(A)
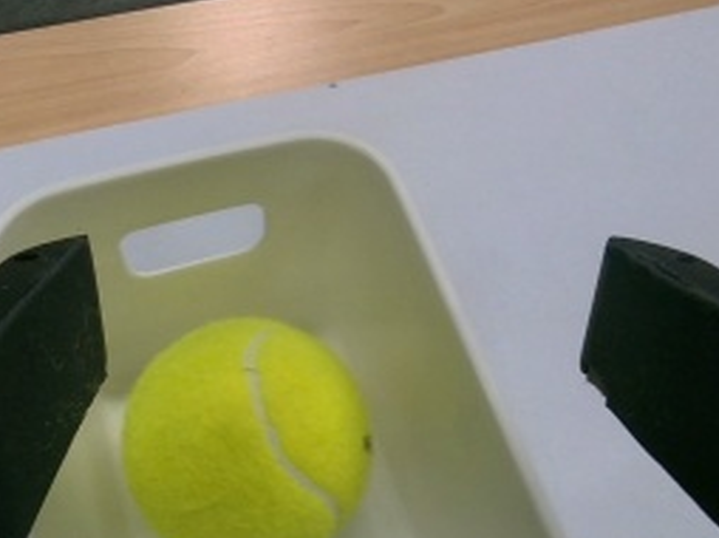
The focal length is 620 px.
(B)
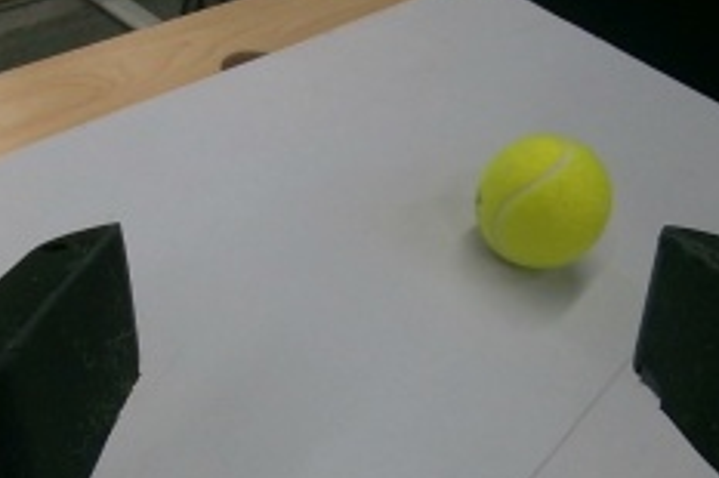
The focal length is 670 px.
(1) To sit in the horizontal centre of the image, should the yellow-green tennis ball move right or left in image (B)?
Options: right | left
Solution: left
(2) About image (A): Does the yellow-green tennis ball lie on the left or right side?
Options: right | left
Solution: left
